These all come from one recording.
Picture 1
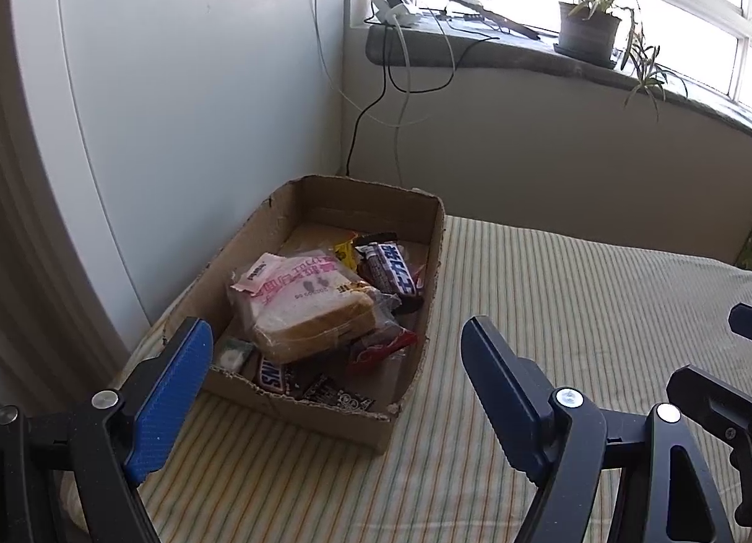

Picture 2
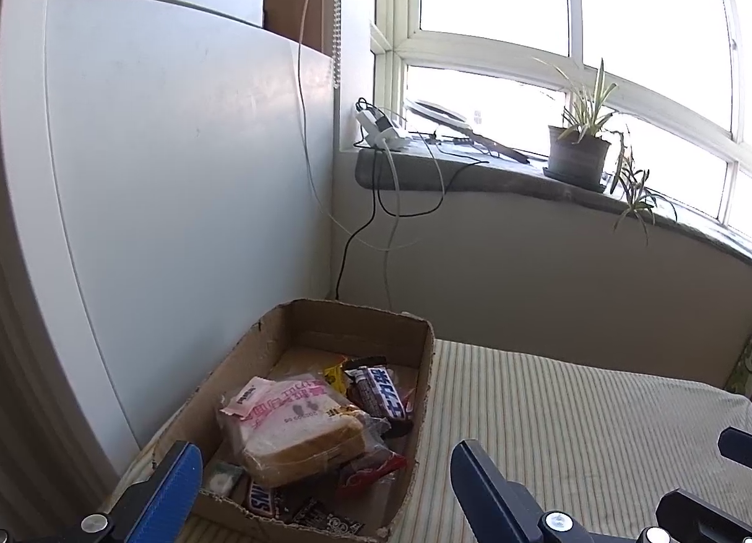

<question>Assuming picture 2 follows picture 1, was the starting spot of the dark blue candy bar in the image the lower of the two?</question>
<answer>No.</answer>
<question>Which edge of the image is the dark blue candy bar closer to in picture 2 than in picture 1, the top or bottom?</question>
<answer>Bottom.</answer>
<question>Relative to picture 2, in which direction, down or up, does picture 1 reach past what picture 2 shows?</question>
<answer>Down.</answer>
